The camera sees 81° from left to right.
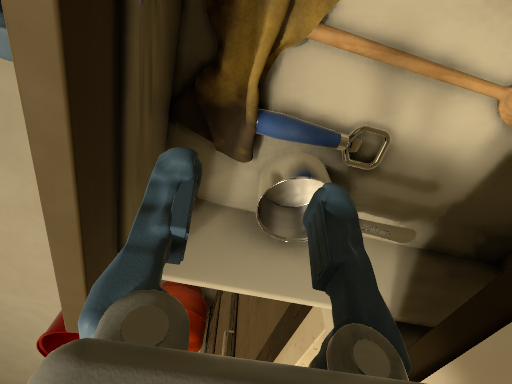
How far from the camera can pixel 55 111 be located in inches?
4.53

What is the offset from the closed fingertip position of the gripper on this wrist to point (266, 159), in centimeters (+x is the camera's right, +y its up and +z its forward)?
(1.1, 3.2, 18.4)

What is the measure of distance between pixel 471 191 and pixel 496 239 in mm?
98

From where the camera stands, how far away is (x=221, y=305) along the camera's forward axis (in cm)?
126.9

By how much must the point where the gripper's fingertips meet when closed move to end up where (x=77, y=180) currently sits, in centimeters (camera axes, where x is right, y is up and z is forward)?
(-8.1, 0.4, 1.4)

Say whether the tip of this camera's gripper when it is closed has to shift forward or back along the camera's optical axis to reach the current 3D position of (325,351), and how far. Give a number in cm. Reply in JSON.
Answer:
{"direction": "back", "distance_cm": 5.0}

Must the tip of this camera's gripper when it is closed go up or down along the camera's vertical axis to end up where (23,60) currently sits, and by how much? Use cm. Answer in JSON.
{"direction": "up", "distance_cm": 4.5}

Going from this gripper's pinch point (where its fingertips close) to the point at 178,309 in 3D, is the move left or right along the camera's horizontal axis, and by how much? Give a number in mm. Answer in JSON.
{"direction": "left", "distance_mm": 17}

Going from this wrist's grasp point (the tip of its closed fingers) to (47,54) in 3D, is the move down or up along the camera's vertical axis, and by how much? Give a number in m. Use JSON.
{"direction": "up", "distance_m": 0.046}

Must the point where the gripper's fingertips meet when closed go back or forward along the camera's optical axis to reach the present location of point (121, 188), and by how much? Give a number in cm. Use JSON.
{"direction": "forward", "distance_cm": 7.4}

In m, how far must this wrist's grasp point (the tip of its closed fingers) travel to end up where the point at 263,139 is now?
0.178

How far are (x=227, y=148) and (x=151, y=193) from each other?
198mm

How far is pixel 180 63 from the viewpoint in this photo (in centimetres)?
25.1

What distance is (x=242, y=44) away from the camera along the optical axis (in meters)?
0.221

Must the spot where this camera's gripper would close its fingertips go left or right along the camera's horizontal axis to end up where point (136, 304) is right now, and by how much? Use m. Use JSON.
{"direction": "left", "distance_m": 0.025}

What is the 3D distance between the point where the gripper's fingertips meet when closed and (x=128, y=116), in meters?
0.093

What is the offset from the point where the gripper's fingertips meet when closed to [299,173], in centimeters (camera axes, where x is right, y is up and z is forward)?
(3.8, 1.5, 14.3)

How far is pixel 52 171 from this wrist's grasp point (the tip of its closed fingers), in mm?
90

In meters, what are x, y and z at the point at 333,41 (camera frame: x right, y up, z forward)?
(0.059, 0.115, 0.230)

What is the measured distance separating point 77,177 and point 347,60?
0.218 meters
